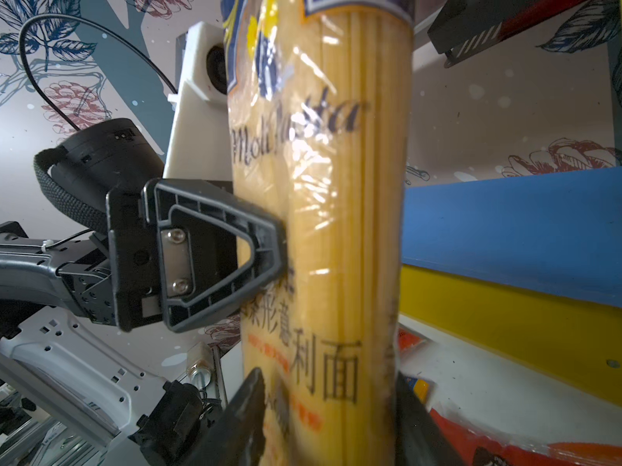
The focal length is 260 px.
Please tell me the depth of the spot at pixel (23, 250) as seen from the camera. 272 mm
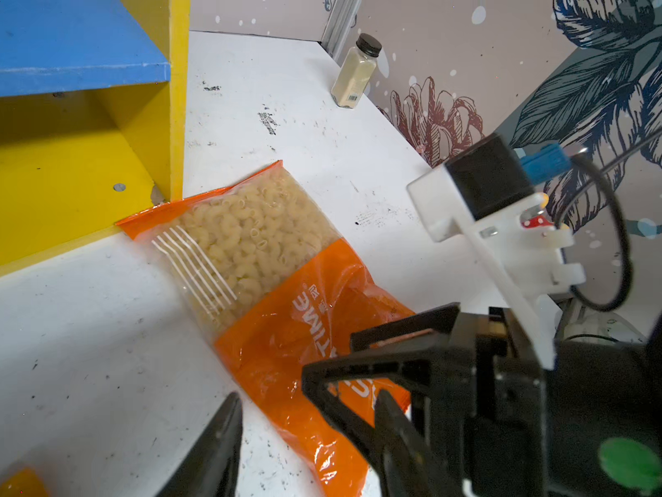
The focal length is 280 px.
Please tell me the depth of the spot at pixel (501, 383) as seen from the camera. 99 mm
